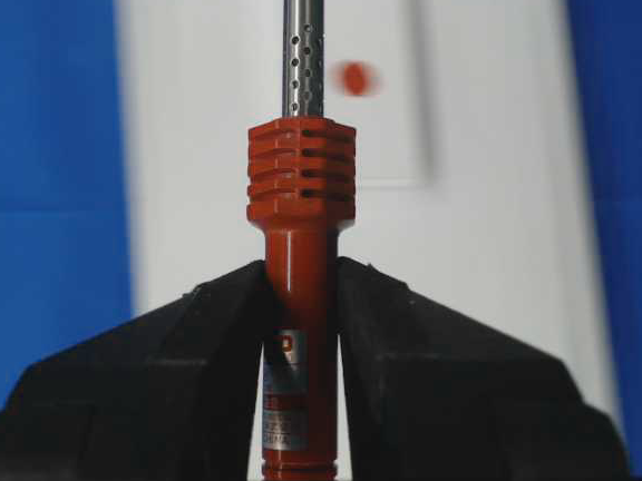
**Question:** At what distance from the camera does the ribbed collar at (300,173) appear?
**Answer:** 15.2 centimeters.

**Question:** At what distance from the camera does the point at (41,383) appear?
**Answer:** 7.9 centimeters.

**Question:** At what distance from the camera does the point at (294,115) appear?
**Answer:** 15.8 centimeters.

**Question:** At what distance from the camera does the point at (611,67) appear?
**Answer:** 38.0 centimeters.

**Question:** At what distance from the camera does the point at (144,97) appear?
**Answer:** 35.9 centimeters.

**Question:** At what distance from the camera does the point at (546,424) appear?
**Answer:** 7.6 centimeters.

